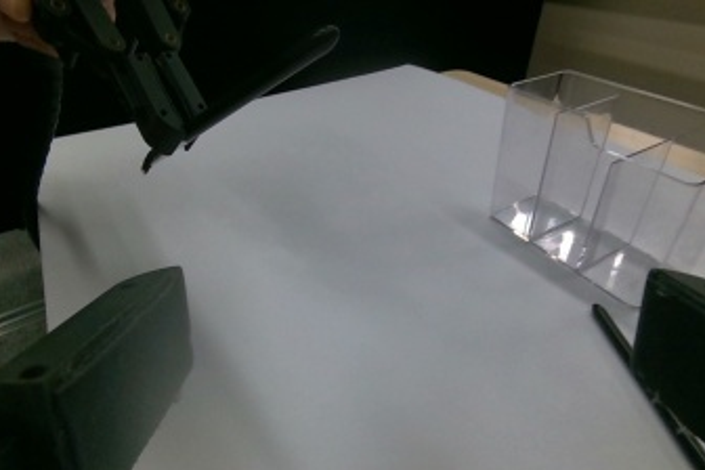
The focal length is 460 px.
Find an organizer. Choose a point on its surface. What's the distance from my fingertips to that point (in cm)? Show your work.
Where the fingertips would meet: pixel (404, 277), depth ≈ 11.2 cm
Organizer: pixel (624, 162), depth ≈ 24.1 cm
Forward = object depth - fingertip depth = 24.1 - 11.2 = 12.9 cm
Right of the fingertips ≈ 12.7 cm
Down from the fingertips ≈ -5.3 cm
Total distance = √(forward² + right² + down²) = √(12.9² + 12.7² + (-5.3)²) = 18.9 cm
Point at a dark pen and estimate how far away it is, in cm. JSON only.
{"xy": [701, 460], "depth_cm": 19.1}
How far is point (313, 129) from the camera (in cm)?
49.9
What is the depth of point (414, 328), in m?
0.26
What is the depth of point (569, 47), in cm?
153.7
